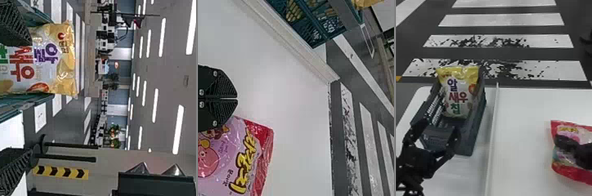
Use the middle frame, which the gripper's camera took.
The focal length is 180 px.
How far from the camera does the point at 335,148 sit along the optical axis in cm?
204.8

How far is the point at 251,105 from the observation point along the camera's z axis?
29.6 centimetres

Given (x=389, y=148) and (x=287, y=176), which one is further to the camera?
(x=389, y=148)

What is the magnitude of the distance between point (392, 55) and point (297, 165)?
955.0 centimetres

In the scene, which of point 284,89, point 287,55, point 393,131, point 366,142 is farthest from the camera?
point 393,131

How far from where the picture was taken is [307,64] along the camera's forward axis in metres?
0.479

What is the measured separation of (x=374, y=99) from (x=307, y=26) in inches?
163.47

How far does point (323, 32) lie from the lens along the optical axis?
1.489 feet

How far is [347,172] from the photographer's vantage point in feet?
6.944

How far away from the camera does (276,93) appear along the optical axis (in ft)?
1.162

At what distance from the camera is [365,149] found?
281.5 centimetres

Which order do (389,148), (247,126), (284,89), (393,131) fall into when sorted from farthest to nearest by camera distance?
(393,131) > (389,148) > (284,89) > (247,126)

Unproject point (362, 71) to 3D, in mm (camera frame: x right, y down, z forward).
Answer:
(1518, -609, 4079)

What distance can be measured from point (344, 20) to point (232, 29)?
0.851ft

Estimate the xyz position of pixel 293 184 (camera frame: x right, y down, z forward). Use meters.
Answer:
(-0.004, 0.156, 0.318)

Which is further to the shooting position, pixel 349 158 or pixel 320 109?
pixel 349 158

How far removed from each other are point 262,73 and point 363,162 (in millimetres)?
2663

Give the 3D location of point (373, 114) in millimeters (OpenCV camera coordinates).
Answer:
(1612, 333, 3740)

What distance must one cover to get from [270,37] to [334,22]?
16.5 centimetres

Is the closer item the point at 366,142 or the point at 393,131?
the point at 366,142

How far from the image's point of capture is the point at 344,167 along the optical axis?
209.1 centimetres

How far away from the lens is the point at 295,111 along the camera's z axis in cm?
38.6

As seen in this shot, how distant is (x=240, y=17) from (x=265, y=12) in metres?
0.053
